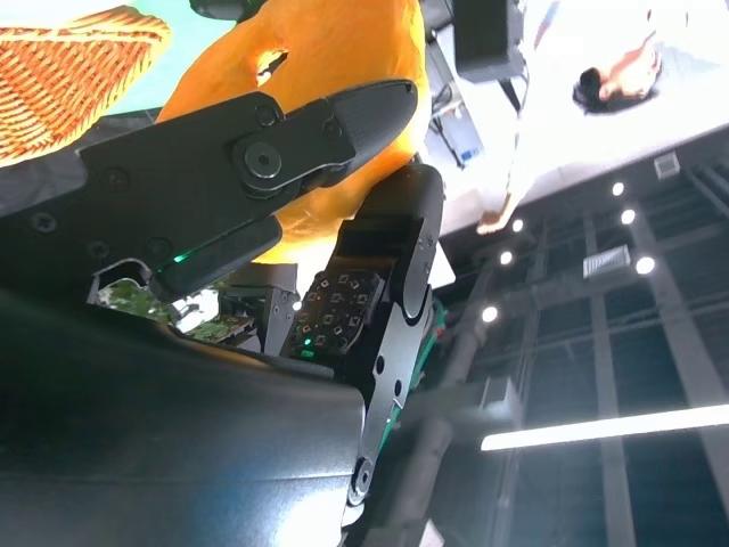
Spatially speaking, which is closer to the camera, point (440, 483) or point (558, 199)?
point (440, 483)

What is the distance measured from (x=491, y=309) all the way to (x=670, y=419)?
2.487 metres

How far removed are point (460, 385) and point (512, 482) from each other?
1.065 meters

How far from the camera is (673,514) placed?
2233mm

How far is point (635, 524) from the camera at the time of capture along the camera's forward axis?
2297 millimetres

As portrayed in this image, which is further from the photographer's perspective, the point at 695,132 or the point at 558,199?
the point at 558,199

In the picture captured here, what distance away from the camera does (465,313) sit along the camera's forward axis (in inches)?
202.78

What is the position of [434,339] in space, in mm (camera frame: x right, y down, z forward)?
(728, 741, 4934)

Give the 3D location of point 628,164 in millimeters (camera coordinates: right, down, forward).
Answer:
(3214, -1335, 5448)

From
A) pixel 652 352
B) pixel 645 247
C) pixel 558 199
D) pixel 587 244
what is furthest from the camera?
pixel 558 199

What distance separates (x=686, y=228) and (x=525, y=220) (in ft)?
7.323

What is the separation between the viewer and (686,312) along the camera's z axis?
336.1 cm

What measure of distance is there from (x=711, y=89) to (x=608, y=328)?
2699 mm

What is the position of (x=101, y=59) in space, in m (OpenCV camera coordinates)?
(-0.195, -0.156, 0.321)

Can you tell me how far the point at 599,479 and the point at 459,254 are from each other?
13.831 feet

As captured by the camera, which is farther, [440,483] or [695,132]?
[695,132]

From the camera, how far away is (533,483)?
2898 mm

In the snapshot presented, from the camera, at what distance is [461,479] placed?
335.3cm

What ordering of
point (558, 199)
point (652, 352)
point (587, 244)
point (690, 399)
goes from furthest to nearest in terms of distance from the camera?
point (558, 199)
point (587, 244)
point (652, 352)
point (690, 399)

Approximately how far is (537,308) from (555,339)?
69.6 centimetres

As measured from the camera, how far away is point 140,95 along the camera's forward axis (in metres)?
0.550

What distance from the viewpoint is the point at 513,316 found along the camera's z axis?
4.936 m

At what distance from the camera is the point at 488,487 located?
3161 mm
